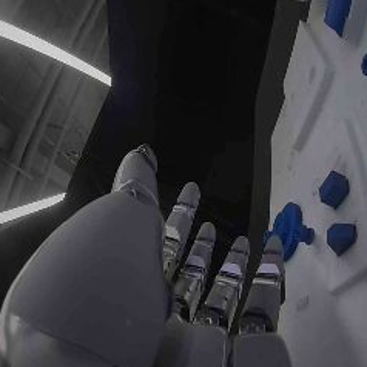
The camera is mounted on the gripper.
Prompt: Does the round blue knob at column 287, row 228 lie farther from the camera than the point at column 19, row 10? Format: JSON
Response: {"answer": false}

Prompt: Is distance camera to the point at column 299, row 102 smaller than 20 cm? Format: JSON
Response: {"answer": false}

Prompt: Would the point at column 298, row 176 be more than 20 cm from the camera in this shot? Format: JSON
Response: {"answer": true}

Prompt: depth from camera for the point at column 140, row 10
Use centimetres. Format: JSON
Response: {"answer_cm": 119.4}

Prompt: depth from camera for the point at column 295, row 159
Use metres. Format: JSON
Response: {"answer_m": 0.280}

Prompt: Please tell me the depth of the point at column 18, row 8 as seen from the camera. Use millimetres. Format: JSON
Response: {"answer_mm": 1513}

